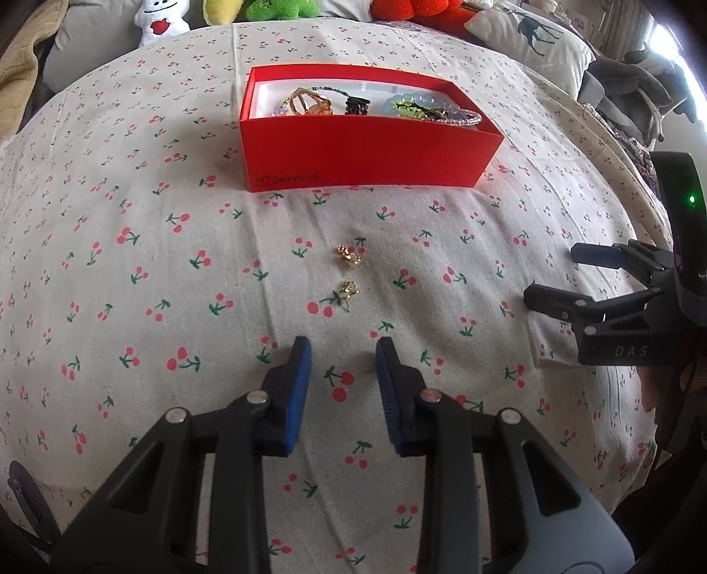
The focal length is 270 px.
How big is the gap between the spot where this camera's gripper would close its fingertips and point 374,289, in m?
0.036

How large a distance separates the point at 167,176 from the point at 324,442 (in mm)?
193

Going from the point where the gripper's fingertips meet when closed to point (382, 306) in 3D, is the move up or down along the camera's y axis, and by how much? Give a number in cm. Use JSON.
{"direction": "up", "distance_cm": 2.0}

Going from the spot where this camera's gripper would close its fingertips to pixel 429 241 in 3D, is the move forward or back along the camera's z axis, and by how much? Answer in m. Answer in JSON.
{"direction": "forward", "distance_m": 0.031}

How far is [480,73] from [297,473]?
22.95 inches

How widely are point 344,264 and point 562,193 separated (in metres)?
0.272

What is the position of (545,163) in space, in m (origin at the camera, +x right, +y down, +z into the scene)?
(0.253, -0.143, 0.246)

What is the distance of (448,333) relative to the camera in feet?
0.442

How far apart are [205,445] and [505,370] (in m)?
0.145

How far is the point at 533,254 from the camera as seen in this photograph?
0.169m

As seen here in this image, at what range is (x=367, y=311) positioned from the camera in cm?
13.7

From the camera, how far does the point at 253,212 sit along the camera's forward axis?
0.506 ft

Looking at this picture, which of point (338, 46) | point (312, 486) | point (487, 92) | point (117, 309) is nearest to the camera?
point (312, 486)

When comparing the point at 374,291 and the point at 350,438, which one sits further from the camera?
the point at 374,291

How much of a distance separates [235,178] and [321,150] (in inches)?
2.50

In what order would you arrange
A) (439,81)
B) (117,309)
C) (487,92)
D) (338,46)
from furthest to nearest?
(487,92)
(338,46)
(439,81)
(117,309)

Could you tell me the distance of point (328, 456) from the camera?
9.8cm

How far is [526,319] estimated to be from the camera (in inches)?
5.58

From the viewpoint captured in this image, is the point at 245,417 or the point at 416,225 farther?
the point at 416,225

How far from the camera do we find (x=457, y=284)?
15.0 cm

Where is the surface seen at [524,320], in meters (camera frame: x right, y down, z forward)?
(0.115, 0.027, 0.141)

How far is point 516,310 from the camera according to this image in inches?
5.72

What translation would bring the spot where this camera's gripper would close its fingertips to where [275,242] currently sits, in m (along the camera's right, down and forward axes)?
(-0.037, -0.055, 0.017)

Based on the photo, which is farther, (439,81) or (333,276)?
(439,81)

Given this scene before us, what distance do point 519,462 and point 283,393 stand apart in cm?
7.3

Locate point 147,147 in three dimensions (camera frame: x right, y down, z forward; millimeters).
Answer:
(-169, -113, 171)

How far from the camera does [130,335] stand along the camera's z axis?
0.353ft
